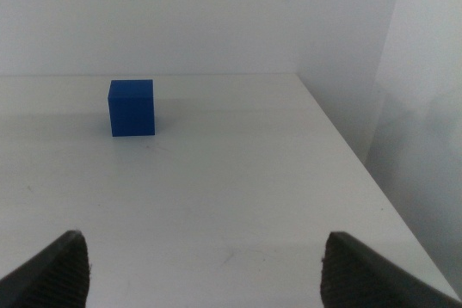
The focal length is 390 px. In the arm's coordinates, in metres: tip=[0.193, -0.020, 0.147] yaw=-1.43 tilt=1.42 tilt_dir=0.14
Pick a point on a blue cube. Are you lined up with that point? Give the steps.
Blue cube: at (130, 107)
Where the gripper would land if it went straight down: below the image
Error right in the image ≈ -0.071 m
Error up in the image ≈ 0.330 m
Image right, in the arm's axes = (cos(yaw), sin(yaw)) = (cos(-1.43), sin(-1.43)) = (0.140, -0.990)
Image up, in the arm's axes = (-sin(yaw), cos(yaw)) = (0.990, 0.140)
Move = error right · image right + error up · image up = -0.071 · (0.140, -0.990) + 0.330 · (0.990, 0.140) = (0.317, 0.116) m
Target = tip + move = (0.193, -0.020) + (0.317, 0.116) = (0.510, 0.096) m
Distance to move = √(0.317² + 0.116²) = 0.338 m
Lined up (within 0.02 m)? 0.338 ≥ 0.02, so no
